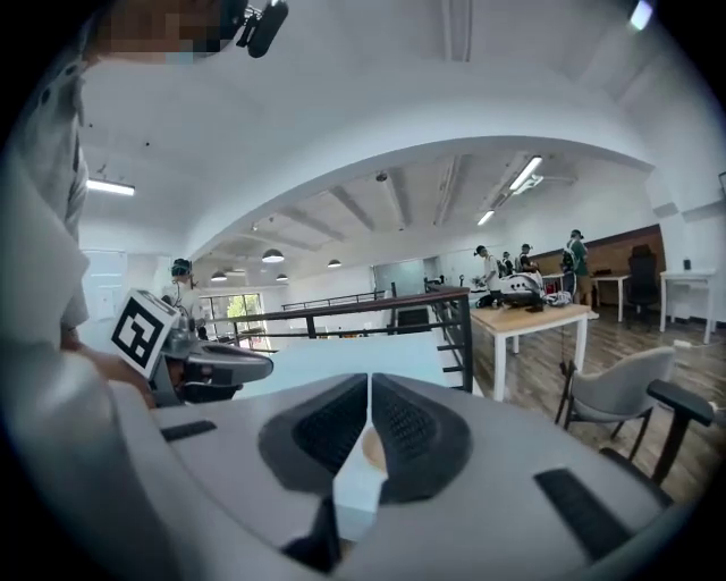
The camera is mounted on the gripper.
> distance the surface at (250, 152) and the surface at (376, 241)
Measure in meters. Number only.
5.18
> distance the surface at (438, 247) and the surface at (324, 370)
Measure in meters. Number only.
6.22
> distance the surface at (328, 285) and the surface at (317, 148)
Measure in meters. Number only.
5.68
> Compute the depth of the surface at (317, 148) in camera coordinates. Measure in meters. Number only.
1.37
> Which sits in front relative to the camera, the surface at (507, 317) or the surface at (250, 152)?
surface at (507, 317)
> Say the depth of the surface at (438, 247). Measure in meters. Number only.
5.99
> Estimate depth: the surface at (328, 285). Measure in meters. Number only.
6.79
